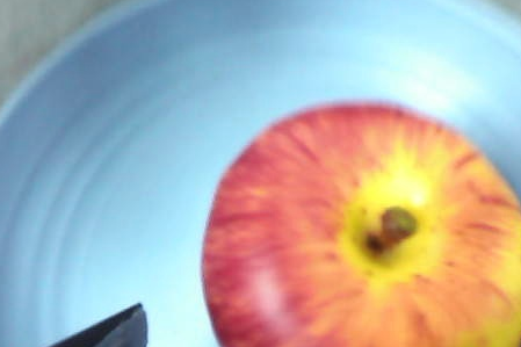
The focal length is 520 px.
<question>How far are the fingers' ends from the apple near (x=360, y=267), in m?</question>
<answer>0.043 metres</answer>
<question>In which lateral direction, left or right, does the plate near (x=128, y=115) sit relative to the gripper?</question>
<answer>left</answer>
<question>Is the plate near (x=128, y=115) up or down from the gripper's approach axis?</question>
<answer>up</answer>
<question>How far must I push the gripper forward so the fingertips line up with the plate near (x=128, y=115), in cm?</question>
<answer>6.6 centimetres</answer>
